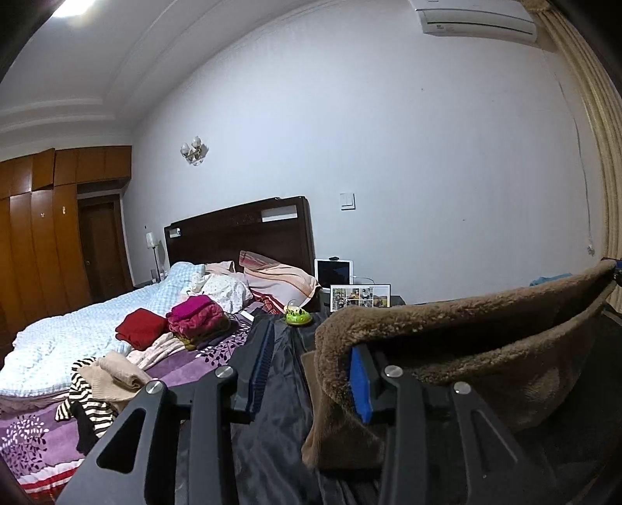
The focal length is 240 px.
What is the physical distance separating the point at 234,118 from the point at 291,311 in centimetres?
161.3

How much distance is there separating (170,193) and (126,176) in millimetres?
1378

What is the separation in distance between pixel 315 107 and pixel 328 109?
9.3 cm

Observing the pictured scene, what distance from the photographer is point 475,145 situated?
884mm

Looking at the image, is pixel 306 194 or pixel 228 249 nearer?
pixel 306 194

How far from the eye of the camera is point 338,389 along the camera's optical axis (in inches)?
3.57

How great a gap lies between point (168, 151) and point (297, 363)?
2.574 meters

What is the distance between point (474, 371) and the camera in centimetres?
8.6

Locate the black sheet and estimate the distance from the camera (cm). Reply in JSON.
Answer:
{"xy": [268, 439], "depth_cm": 28.3}

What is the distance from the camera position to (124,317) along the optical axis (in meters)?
1.108

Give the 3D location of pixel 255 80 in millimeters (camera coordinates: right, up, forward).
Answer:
(-387, 1400, 1378)

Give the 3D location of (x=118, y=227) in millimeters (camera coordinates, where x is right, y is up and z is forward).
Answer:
(-3021, 634, 2929)

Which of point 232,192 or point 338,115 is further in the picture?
point 232,192

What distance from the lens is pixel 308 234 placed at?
4.712 feet

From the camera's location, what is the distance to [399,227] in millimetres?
1197

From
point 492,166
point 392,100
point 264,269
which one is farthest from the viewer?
point 264,269

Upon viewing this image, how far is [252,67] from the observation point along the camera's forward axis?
1.360m

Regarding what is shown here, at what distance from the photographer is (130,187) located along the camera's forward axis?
2672 millimetres

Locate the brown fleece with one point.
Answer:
[486,326]
